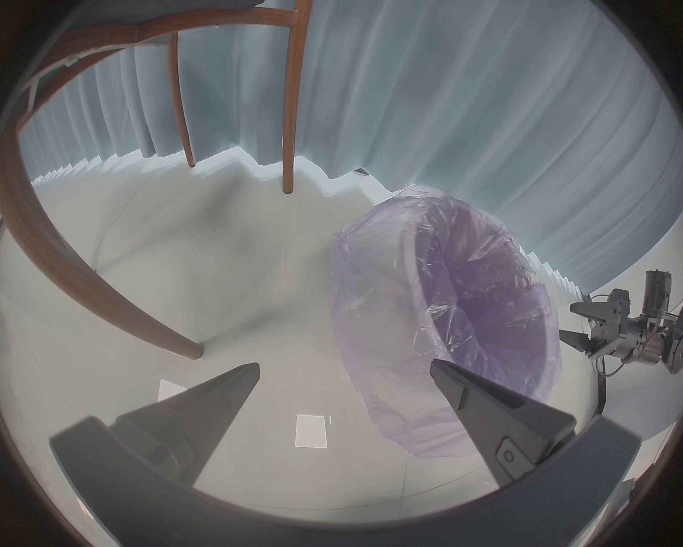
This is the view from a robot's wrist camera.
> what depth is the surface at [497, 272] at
8.0 inches.
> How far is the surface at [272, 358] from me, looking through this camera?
11.1 inches.
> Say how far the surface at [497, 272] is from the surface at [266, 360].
14.7 inches.
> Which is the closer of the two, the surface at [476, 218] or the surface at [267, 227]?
The surface at [476, 218].
